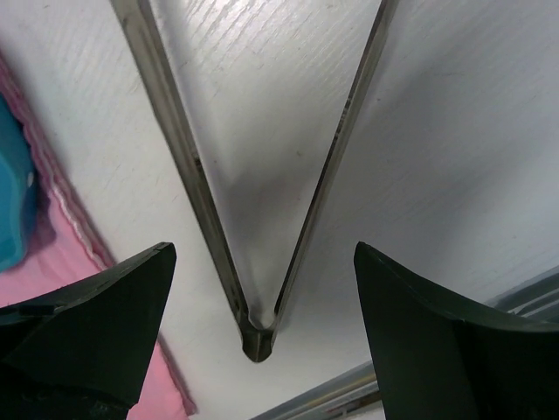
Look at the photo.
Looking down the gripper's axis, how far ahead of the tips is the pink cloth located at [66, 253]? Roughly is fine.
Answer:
3 cm
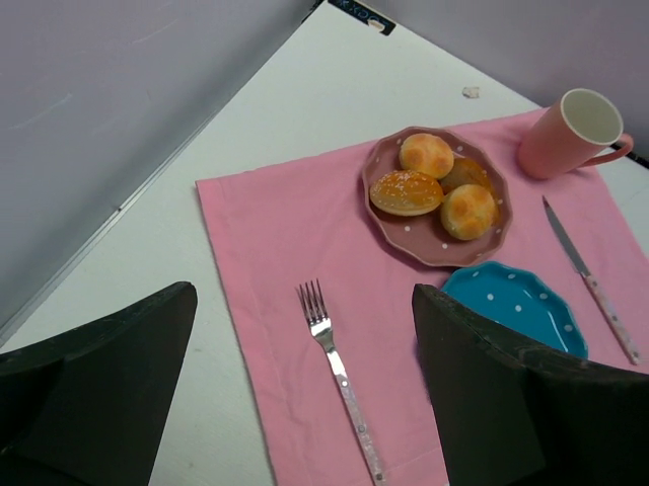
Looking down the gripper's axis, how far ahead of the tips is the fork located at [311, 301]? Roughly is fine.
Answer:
15 cm
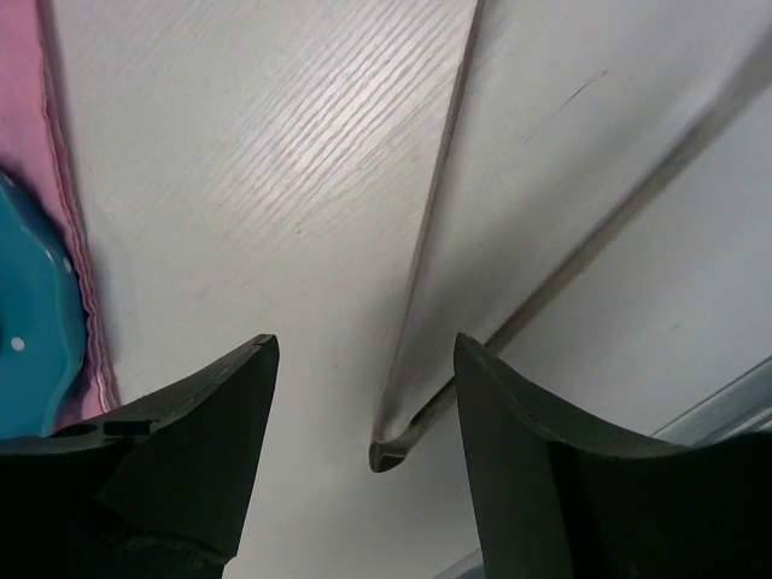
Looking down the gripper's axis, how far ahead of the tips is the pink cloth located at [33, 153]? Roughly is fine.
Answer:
11 cm
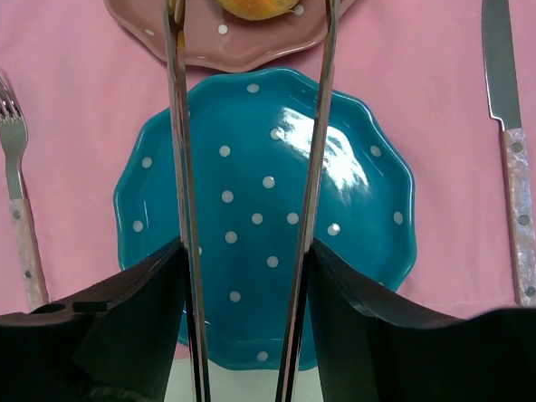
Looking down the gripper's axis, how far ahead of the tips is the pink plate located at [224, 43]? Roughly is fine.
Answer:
15 cm
